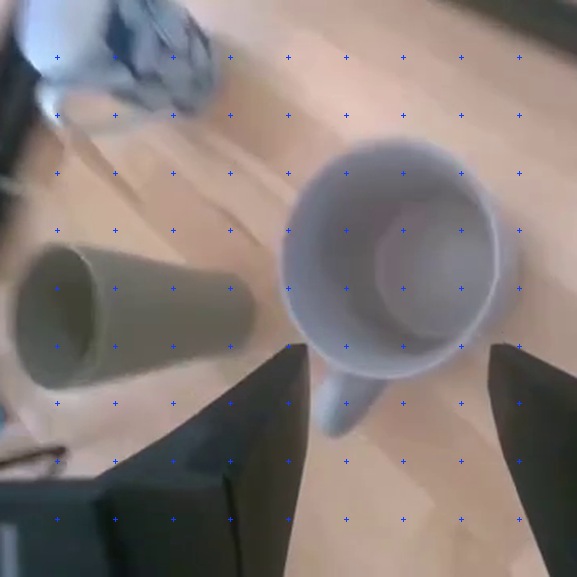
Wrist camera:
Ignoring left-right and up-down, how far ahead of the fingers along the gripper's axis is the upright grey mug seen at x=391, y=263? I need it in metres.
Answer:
Approx. 0.209 m.
